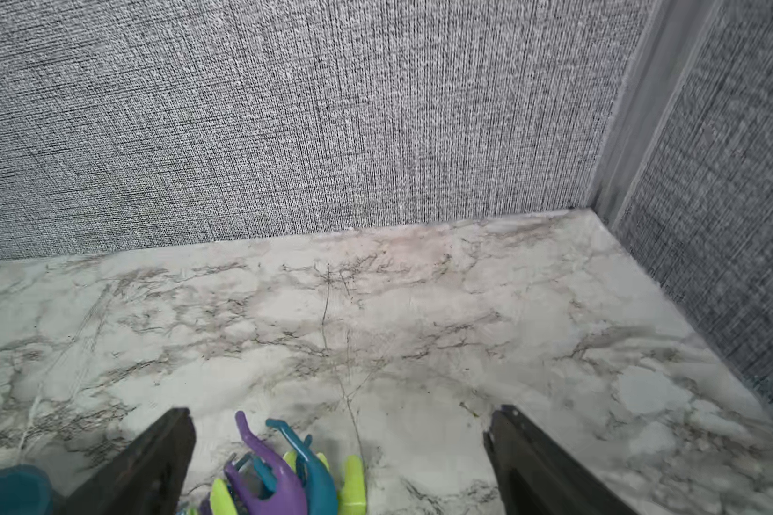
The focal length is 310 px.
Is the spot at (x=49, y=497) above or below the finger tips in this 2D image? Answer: below
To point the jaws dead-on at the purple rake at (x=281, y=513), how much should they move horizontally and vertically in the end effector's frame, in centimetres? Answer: 4.6 cm left, then 18.7 cm down
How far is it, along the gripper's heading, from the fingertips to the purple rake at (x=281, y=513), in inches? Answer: 2.6 in
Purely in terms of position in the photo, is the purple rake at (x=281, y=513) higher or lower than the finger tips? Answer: lower
